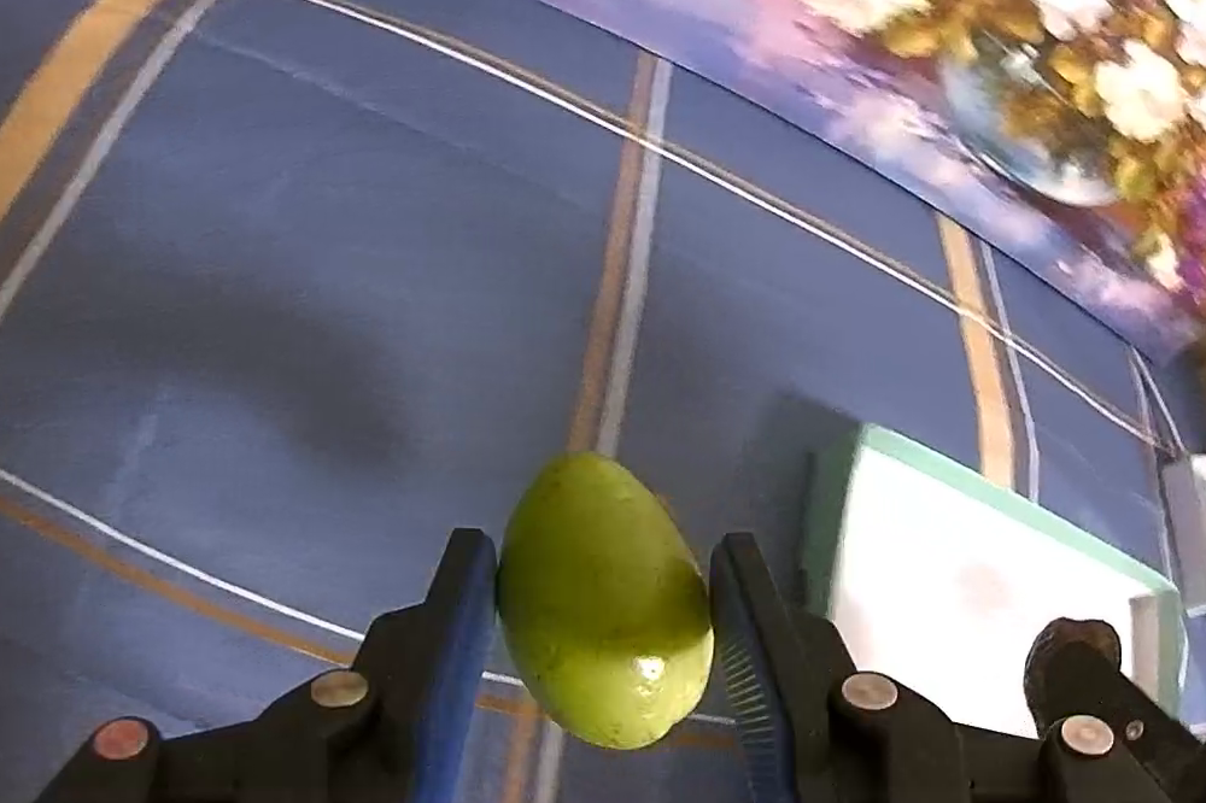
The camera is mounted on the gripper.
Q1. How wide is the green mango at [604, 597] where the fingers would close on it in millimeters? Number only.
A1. 33

